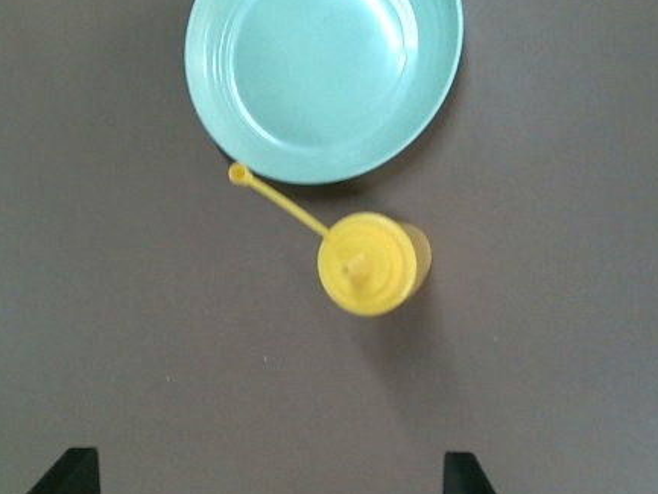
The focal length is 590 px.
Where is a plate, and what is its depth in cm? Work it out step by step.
Position in the image: (327, 26)
Opposite edges: (186, 41), (461, 41)
Size in pixels = 461 - 186 = 275 px
Real size: about 19.7 cm
Distance = focal length * real size / size in pixels = 590 * 19.7 / 275 = 42.3 cm
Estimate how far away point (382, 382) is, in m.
0.41
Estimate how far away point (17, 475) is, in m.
0.49
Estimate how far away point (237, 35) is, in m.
0.44
